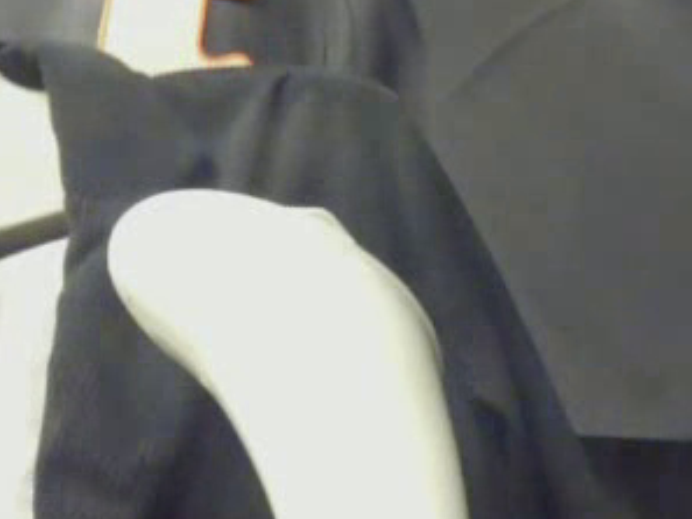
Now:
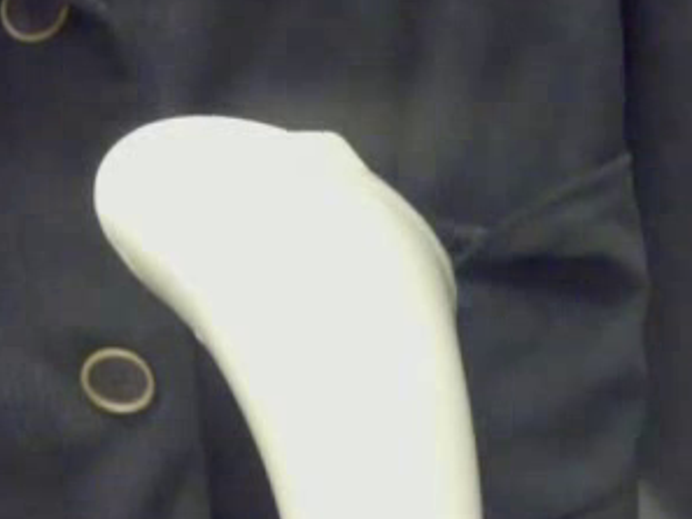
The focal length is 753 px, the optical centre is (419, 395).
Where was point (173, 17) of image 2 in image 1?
out of view
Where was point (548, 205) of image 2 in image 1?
out of view
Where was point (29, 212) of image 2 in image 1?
out of view
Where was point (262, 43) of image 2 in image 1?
out of view
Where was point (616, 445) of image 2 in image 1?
out of view
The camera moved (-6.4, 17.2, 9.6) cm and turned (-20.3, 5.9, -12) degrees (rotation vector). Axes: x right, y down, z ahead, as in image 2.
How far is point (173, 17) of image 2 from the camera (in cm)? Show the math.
Same point in image 1: out of view, so can't triangulate
Estimated depth ~ 17.3 cm
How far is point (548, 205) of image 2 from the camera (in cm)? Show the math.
Same point in image 1: out of view, so can't triangulate
Estimated depth ~ 22.7 cm
